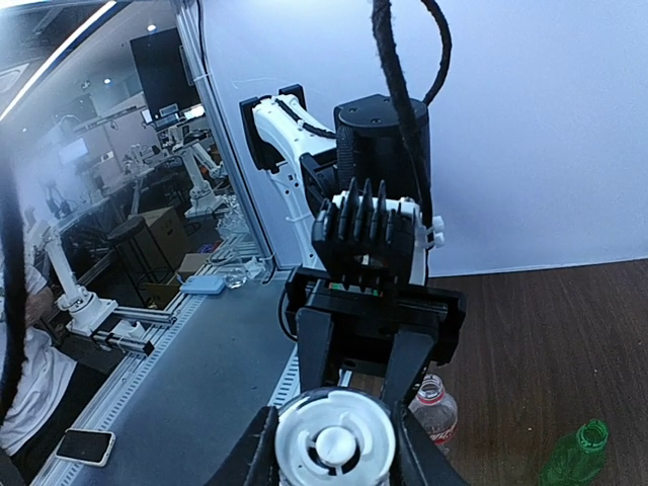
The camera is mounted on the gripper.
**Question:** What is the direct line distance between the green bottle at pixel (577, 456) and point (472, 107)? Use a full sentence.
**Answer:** The vector from the green bottle at pixel (577, 456) to point (472, 107) has a length of 570 millimetres.

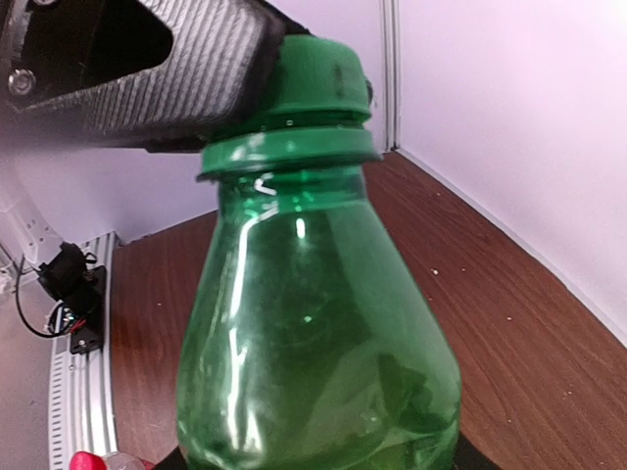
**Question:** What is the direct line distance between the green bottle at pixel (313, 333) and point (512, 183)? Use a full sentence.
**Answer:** The vector from the green bottle at pixel (313, 333) to point (512, 183) has a length of 596 millimetres.

